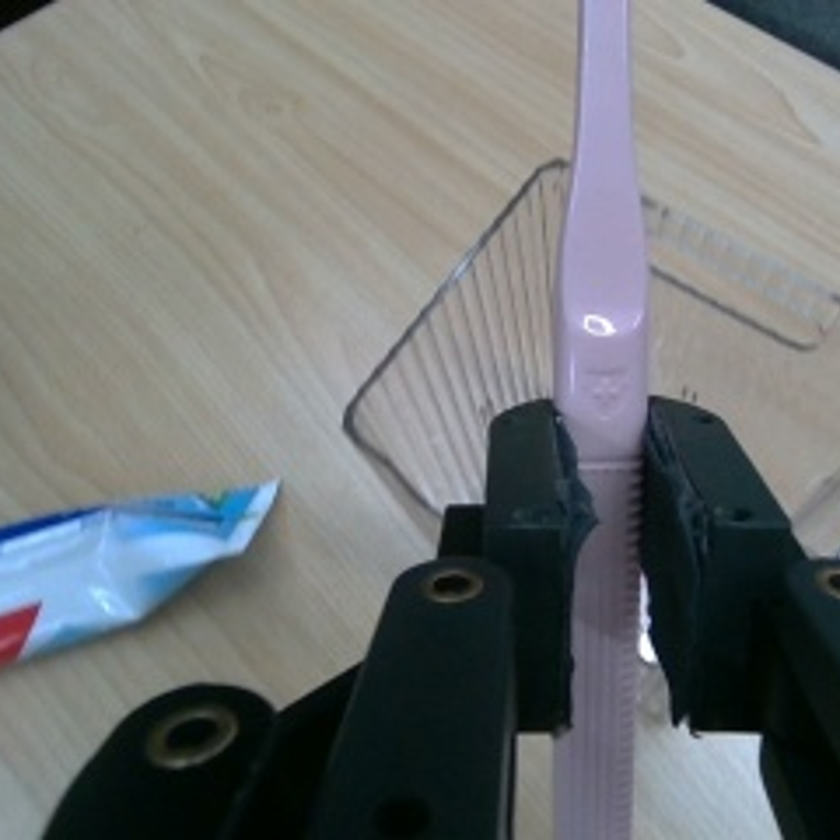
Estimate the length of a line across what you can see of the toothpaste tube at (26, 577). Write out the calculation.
True span ≈ 4.3 cm
Endpoints: (11, 526), (49, 650)
Apparent span = √((49 - 11)² + (650 - 526)²) = 130 px
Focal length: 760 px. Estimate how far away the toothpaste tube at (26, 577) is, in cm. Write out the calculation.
Distance from the camera = focal length × true span / apparent span = 760 × 4.3 / 130 = 25.1 cm
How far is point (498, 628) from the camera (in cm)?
6.4
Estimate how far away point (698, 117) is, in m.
0.361
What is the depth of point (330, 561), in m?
0.272
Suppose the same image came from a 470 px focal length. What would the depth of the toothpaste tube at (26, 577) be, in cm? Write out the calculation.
Distance from the camera = focal length × true span / apparent span = 470 × 4.3 / 130 = 15.5 cm
